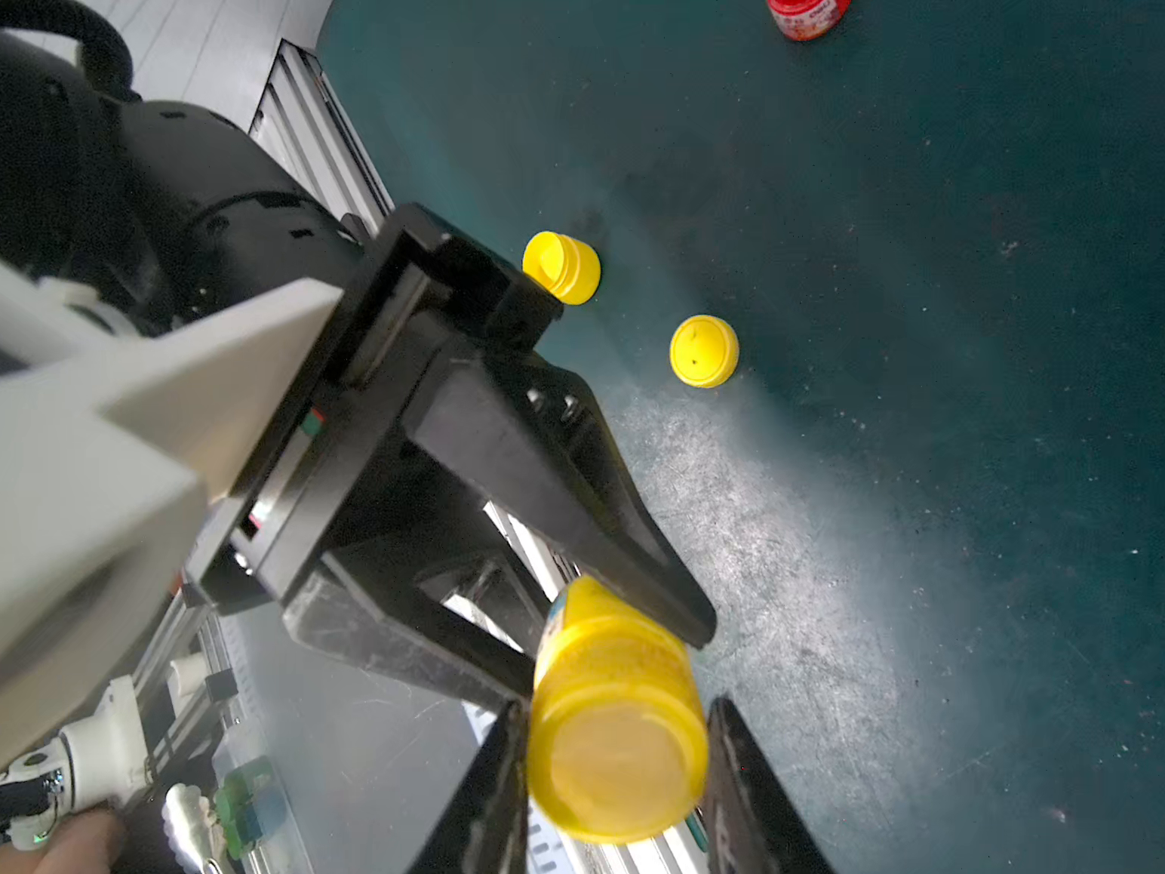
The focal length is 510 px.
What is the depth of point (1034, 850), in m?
0.193
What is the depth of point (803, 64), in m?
0.233
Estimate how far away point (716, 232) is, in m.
0.258
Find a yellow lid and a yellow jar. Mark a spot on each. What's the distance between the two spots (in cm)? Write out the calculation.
Yellow lid: at (706, 343), depth ~ 25.0 cm
Yellow jar: at (616, 736), depth ~ 7.9 cm
Difference in the image plane ~ 10.0 cm
Depth difference = 25.0 - 7.9 = 17.1 cm
Distance = sqrt(difference in the image plane**2 + depth difference**2) = sqrt(10.0**2 + 17.1**2) = 19.8 cm
